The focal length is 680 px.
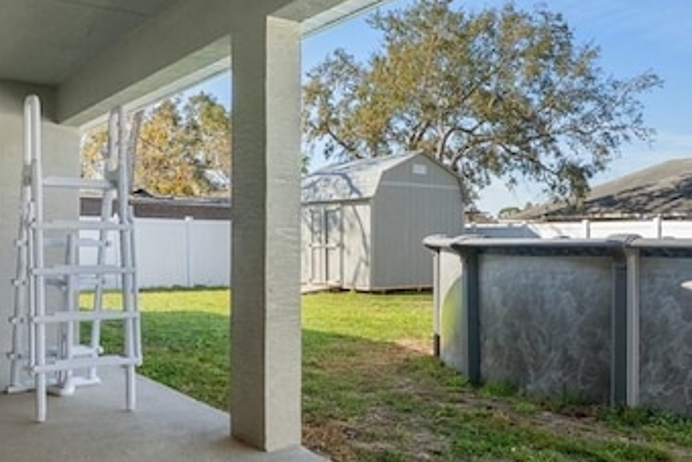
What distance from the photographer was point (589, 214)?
744 inches

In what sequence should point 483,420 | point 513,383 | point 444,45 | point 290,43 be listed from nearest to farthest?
point 290,43 < point 483,420 < point 513,383 < point 444,45

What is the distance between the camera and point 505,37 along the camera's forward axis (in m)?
18.7

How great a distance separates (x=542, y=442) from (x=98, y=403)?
288 cm

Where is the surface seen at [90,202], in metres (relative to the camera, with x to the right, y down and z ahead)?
(-5.43, -0.59, 14.96)

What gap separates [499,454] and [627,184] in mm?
18561

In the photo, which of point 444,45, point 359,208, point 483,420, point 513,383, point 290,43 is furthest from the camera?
point 444,45

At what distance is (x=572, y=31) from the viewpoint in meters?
18.8

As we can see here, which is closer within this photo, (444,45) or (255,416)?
(255,416)

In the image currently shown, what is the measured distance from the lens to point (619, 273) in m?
4.56

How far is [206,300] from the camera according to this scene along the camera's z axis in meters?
12.5

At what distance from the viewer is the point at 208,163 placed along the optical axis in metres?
24.3

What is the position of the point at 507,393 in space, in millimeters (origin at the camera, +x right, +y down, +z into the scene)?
(1271, 1275, 5206)

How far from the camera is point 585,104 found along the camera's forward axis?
1878cm

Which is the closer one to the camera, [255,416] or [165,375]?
[255,416]

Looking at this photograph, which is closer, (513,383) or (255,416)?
(255,416)

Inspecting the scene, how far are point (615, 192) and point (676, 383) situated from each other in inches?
661

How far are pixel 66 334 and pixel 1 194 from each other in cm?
244

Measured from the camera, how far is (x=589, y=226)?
42.6 ft

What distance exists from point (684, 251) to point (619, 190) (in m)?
16.7

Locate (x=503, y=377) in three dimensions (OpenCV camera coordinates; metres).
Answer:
(1.27, 1.18, 5.36)

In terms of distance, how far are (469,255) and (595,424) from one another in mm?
1825

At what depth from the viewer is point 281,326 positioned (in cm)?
356
